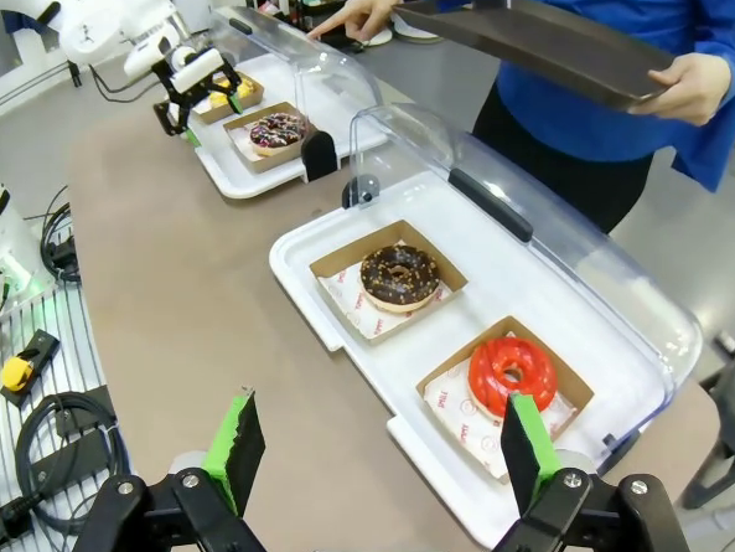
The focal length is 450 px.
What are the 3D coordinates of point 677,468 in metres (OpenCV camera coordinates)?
(0.353, 0.218, 0.390)

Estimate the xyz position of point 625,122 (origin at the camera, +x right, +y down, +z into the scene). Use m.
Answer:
(0.363, -0.218, 0.535)

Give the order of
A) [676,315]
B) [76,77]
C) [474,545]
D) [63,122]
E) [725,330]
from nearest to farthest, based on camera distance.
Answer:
1. [676,315]
2. [474,545]
3. [725,330]
4. [63,122]
5. [76,77]

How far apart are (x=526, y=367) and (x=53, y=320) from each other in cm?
81.0

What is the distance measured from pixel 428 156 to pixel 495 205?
95mm

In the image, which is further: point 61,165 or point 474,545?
point 61,165

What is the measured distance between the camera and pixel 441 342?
0.492 meters

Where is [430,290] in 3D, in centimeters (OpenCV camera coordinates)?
(7.2, 1.7, 50.6)

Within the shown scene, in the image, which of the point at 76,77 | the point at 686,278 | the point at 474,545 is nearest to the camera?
the point at 474,545

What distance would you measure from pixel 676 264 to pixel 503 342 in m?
1.812

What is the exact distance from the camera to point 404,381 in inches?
18.30

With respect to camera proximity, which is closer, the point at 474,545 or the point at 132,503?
the point at 132,503

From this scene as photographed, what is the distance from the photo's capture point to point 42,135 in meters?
2.411

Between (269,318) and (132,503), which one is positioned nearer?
(132,503)

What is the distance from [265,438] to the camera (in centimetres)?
43.4

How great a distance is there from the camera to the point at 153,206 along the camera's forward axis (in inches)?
26.10

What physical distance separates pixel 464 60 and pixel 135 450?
3189mm

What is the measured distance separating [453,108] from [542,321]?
225.4 cm

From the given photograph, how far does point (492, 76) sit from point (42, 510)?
3.167 meters

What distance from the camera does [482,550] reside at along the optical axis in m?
0.355

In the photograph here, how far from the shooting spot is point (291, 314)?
20.85 inches

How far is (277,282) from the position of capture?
56.0cm

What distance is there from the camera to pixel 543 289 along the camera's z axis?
21.06 inches
